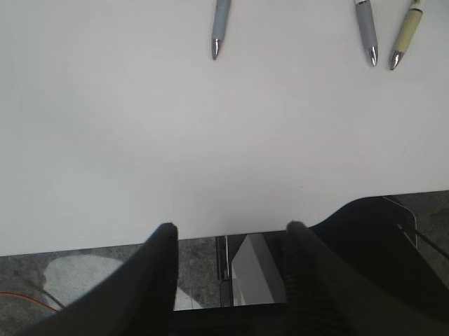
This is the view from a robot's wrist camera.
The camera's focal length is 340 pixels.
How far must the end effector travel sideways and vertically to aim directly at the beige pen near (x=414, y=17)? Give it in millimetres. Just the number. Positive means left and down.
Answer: -162, -78
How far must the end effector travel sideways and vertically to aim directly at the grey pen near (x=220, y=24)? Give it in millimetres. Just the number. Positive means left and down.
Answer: 8, -73
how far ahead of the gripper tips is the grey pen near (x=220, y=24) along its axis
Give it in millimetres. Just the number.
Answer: 216
